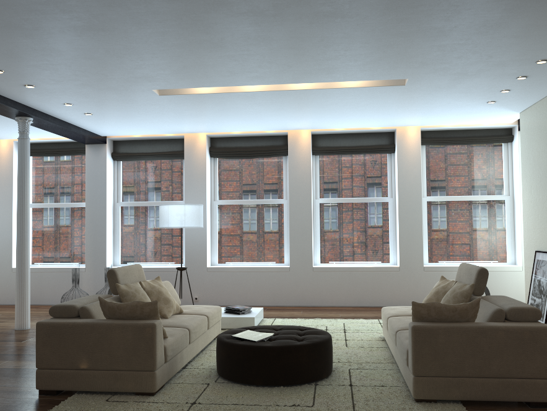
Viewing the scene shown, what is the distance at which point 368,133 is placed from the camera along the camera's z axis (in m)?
9.65

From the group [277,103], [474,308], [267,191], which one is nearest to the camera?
[474,308]

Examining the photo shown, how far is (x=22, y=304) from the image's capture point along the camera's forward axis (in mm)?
7383

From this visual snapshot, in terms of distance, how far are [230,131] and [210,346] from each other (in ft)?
14.1

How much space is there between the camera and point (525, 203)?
8006mm

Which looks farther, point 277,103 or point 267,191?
point 267,191

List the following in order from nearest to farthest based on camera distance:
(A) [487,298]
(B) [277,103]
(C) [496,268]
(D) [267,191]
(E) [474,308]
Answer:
(E) [474,308] < (A) [487,298] < (B) [277,103] < (C) [496,268] < (D) [267,191]

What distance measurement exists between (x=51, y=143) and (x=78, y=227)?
1.66m

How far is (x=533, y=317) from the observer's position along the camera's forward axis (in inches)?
164

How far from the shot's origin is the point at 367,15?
438cm

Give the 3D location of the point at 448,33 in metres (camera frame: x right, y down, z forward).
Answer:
(1.52, -1.50, 4.80)

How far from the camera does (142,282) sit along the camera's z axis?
578 cm

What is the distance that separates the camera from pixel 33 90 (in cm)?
650

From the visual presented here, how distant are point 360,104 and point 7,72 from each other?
434cm

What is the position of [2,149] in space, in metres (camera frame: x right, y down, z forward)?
(-4.99, -1.03, 10.07)

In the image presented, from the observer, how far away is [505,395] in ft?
13.1

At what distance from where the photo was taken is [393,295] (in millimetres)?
9203

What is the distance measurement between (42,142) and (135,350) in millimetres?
7146

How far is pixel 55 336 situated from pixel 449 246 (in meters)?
6.99

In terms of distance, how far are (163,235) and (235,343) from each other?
5.68m

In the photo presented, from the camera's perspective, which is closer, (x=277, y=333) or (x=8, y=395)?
(x=8, y=395)

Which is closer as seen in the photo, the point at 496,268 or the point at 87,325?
the point at 87,325

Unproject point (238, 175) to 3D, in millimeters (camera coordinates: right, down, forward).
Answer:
(-630, -539, 9958)
